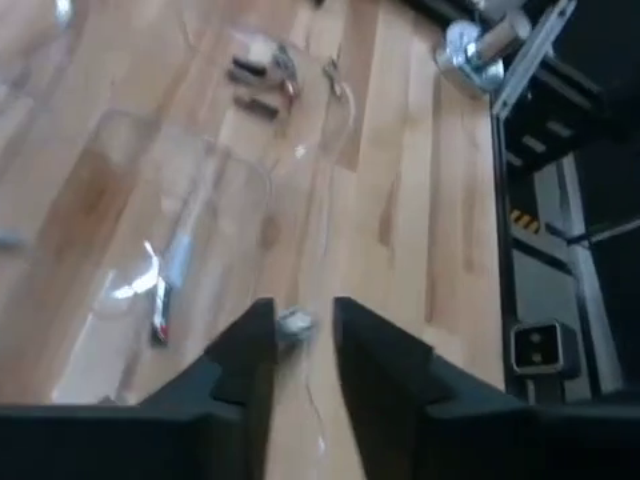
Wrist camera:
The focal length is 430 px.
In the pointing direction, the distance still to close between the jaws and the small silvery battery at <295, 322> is 0.184 m.
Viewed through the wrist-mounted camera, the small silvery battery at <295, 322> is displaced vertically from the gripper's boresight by 0.107 m down.
